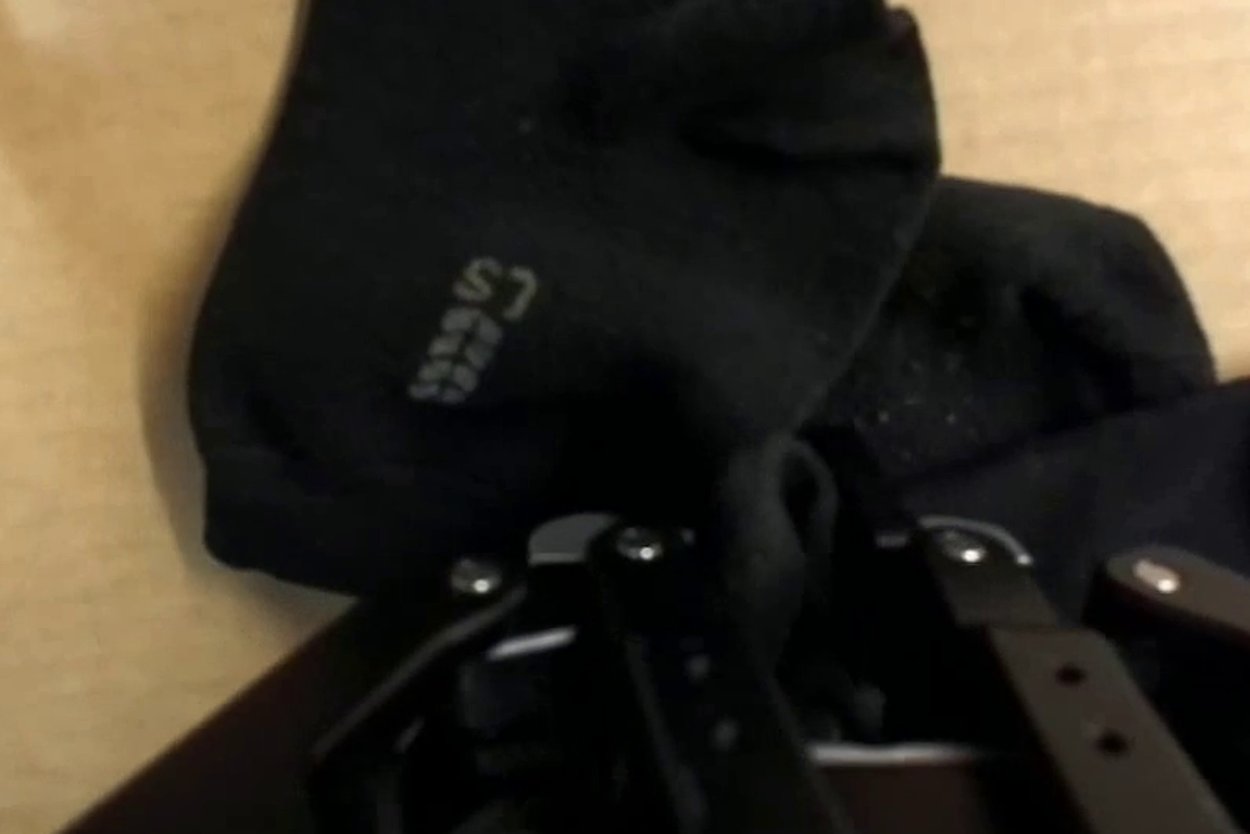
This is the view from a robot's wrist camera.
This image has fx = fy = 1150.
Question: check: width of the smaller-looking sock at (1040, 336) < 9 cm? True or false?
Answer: True.

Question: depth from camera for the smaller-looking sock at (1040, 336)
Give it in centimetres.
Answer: 16.1

